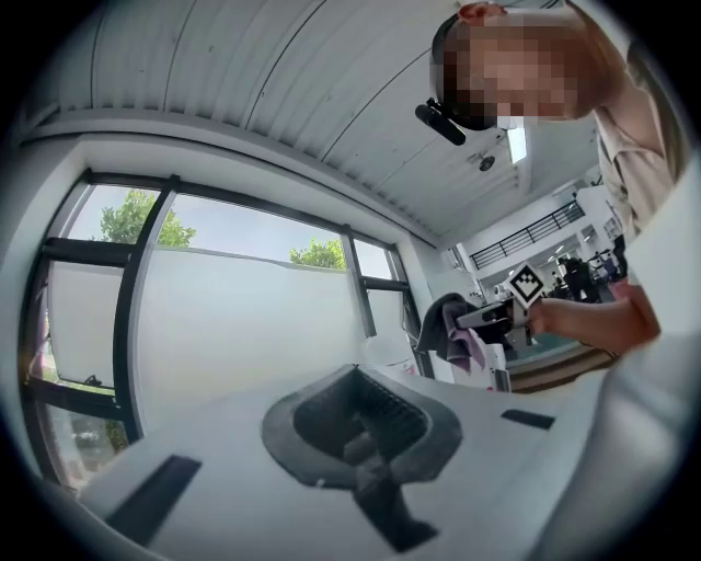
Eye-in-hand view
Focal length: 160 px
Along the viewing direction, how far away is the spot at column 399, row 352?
approximately 87.1 cm
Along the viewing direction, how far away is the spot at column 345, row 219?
approximately 183.0 cm
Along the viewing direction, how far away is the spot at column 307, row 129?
approximately 110.0 cm
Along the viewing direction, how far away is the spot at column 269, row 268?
approximately 120.5 cm
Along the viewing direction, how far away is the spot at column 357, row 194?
approximately 165.4 cm
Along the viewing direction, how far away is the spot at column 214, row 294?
approximately 88.4 cm
